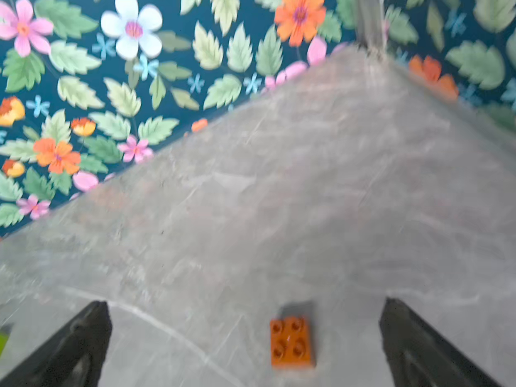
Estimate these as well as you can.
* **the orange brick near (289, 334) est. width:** 33 mm
